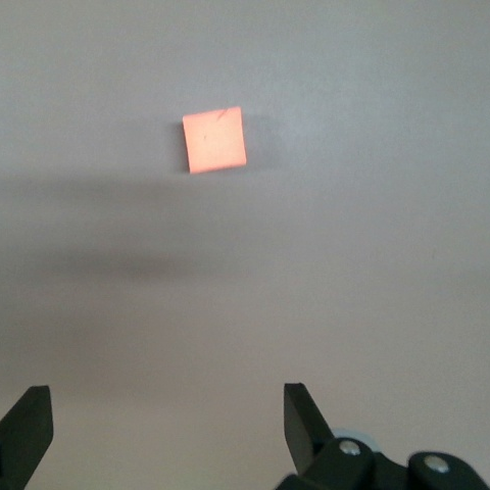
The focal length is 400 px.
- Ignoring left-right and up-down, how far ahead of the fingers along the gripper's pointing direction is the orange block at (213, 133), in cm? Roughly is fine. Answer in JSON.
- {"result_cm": 28}
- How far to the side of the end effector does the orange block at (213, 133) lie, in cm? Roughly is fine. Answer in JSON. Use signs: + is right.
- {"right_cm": 3}
